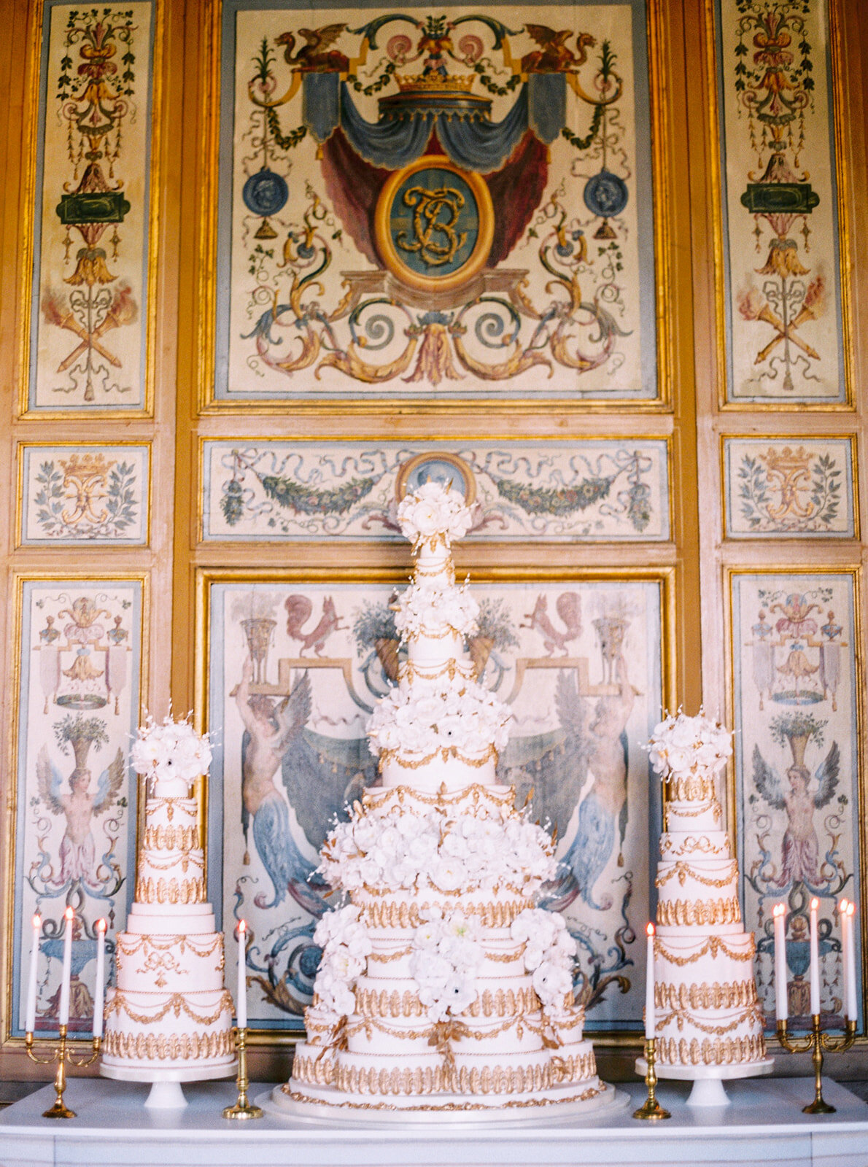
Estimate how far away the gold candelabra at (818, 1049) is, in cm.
466.4
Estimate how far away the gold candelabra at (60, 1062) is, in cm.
472.3
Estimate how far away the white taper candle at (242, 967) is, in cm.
461.7
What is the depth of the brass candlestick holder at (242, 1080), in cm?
467.6
